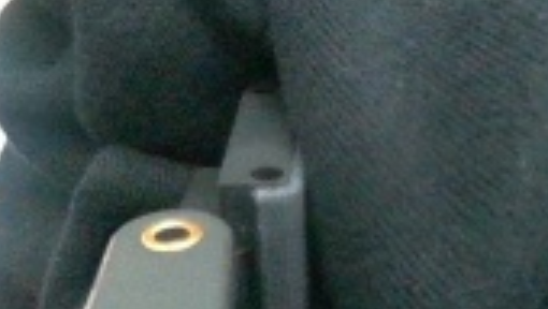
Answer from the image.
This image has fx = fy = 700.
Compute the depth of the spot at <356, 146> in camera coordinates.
3.2 inches

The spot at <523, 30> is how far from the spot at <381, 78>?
0.7 inches

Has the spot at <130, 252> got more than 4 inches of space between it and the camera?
No

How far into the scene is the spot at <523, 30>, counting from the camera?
3.1 inches

